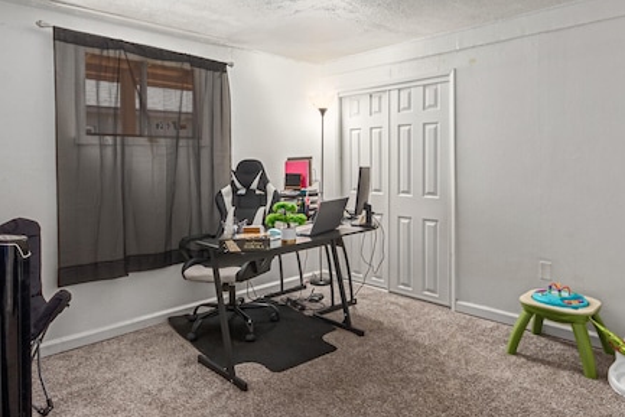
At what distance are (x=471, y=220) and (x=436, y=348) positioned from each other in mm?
1173

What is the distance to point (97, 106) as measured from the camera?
316cm

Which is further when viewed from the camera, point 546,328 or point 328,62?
point 328,62

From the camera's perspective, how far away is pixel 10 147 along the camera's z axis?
2890 millimetres

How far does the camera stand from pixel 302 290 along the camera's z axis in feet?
15.0

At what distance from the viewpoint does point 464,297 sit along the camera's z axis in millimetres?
3875

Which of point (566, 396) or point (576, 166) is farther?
point (576, 166)

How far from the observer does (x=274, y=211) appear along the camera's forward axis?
139 inches

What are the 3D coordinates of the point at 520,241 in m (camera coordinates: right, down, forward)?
(1.62, 0.25, 3.50)

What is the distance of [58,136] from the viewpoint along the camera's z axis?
3020 millimetres

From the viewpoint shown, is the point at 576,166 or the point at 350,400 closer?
the point at 350,400

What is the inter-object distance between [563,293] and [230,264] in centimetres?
225

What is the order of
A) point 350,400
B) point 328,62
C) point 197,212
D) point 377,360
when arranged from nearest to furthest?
1. point 350,400
2. point 377,360
3. point 197,212
4. point 328,62

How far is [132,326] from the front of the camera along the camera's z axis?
11.6 ft

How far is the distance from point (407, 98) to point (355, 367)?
98.0 inches

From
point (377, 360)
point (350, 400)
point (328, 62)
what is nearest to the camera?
point (350, 400)

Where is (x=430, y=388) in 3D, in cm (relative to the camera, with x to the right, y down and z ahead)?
(68, 102, 262)

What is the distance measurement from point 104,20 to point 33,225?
1604mm

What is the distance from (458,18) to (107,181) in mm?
2956

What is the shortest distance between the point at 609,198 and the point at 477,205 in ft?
3.10

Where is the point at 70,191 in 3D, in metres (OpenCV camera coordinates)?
(-1.70, -0.13, 3.09)

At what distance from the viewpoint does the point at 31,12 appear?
9.48ft

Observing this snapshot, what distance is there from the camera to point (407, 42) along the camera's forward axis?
4.05 m
